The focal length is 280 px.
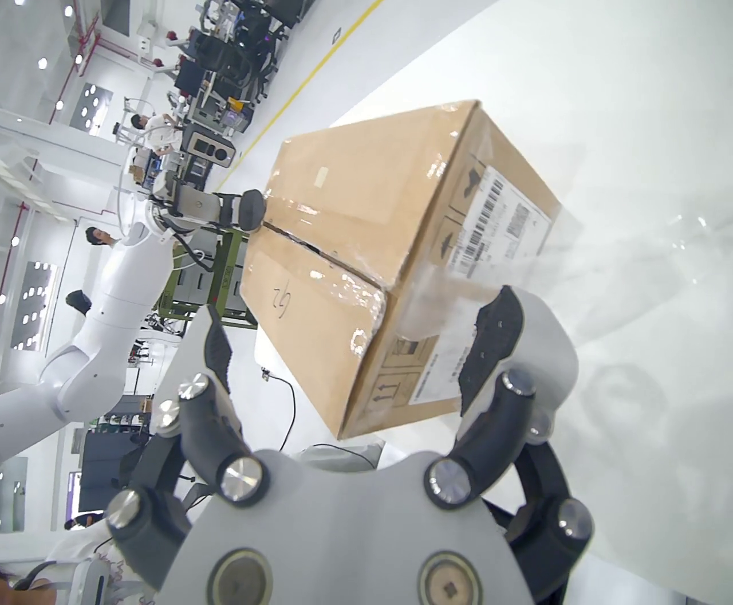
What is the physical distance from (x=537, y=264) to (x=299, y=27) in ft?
14.781

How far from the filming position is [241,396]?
2343 mm

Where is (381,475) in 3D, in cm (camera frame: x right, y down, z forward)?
(0.6, 4.0, 5.7)

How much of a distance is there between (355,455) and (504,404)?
2.994 ft

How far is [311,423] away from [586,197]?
5.256 feet

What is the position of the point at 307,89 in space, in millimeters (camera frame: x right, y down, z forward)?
(-431, -1955, 2594)

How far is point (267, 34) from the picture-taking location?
3486 millimetres

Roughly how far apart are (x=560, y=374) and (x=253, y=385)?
2417 millimetres

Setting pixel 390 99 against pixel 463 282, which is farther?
pixel 390 99

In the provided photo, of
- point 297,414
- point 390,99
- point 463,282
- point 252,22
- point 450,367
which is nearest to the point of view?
point 463,282

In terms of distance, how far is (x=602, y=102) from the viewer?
0.221 meters

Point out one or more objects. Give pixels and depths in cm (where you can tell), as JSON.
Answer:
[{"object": "clear scrap", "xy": [686, 228]}, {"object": "barcode label", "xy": [498, 222], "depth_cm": 19.5}]

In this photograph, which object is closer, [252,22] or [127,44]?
[252,22]

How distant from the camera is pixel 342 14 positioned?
7.510ft

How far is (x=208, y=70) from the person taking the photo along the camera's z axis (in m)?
3.559

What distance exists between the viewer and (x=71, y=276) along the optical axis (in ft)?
15.884

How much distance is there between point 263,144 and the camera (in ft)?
10.954

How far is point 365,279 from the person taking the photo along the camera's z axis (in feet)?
0.635
